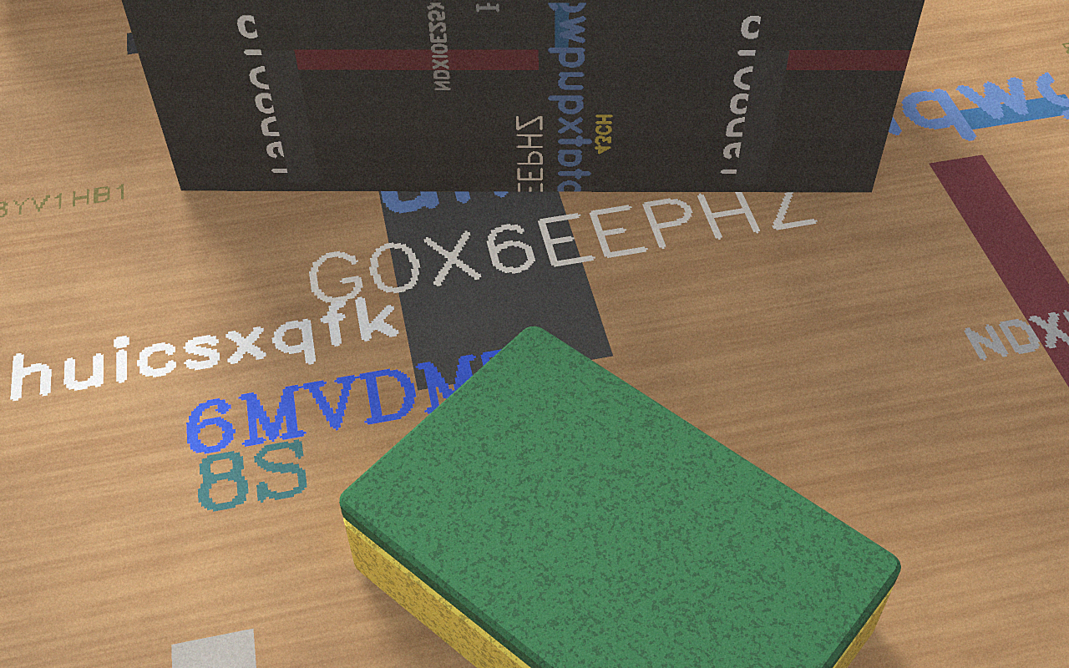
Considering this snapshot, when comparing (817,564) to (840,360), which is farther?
(840,360)

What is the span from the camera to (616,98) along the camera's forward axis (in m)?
0.316

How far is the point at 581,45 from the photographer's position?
30.3 centimetres

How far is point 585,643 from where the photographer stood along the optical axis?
226 millimetres

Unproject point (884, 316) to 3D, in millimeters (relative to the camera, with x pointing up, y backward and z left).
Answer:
(5, -312, -89)

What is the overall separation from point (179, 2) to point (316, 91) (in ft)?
0.130

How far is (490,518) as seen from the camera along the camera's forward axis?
0.798 feet

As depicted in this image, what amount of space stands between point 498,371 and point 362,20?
3.79 inches

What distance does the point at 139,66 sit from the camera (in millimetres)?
380

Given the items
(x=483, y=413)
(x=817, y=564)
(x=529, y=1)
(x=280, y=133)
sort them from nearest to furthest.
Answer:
(x=817, y=564) < (x=483, y=413) < (x=529, y=1) < (x=280, y=133)

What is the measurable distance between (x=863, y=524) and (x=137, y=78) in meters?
0.251

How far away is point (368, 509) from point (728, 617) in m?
0.073

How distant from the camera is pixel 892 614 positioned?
10.21 inches

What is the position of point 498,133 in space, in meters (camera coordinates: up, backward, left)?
(0.053, -0.325, 0.010)

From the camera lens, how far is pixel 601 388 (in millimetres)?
264

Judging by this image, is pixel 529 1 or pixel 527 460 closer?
pixel 527 460

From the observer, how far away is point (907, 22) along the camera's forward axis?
0.297 metres

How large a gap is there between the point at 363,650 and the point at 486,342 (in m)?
0.086

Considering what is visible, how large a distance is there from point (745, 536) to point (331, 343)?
0.394 ft

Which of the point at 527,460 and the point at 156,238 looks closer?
the point at 527,460

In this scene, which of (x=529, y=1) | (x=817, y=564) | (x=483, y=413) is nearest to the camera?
(x=817, y=564)

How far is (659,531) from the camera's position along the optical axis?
0.241 m

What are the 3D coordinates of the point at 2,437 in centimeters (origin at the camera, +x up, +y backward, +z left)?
(-2.4, -29.1, 12.6)
